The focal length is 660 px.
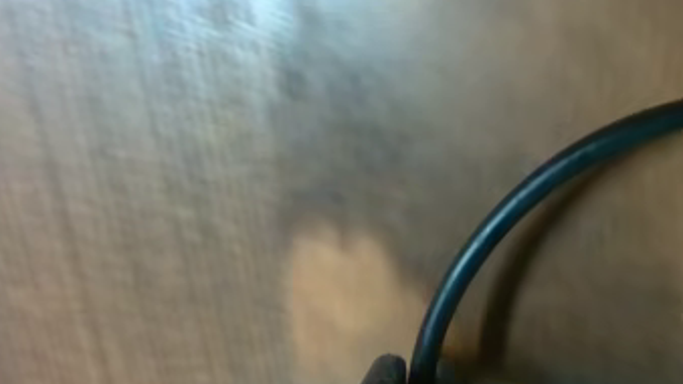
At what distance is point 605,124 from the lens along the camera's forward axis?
8.5 centimetres

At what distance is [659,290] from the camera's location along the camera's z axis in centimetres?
8.8

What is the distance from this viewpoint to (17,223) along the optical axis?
13.6cm

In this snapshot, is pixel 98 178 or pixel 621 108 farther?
pixel 98 178

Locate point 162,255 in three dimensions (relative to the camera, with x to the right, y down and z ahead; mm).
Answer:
(-32, 11, 123)

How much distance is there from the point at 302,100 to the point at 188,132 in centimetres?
2.2

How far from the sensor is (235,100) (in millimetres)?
109

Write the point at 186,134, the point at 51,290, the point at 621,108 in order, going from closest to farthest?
1. the point at 621,108
2. the point at 186,134
3. the point at 51,290

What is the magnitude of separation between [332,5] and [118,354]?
8.1 centimetres

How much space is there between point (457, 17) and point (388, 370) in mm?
49

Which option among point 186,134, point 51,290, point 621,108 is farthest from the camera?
point 51,290

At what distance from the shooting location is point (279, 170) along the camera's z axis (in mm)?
108

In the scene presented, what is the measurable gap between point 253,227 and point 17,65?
0.178ft

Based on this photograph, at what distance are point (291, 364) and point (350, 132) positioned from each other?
0.043 metres

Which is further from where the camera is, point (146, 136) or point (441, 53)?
point (146, 136)

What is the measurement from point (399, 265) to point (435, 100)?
2.7 cm

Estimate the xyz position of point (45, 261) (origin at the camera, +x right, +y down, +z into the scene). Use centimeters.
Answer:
(-5.7, 1.3, 13.5)

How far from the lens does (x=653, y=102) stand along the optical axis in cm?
8.2

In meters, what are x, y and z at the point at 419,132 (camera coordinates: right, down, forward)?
(0.012, -0.009, 0.097)

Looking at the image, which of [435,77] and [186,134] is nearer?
[435,77]

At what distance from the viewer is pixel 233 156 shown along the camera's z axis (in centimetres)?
11.2

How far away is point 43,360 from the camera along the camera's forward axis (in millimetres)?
143

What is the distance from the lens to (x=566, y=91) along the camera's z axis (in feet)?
0.284
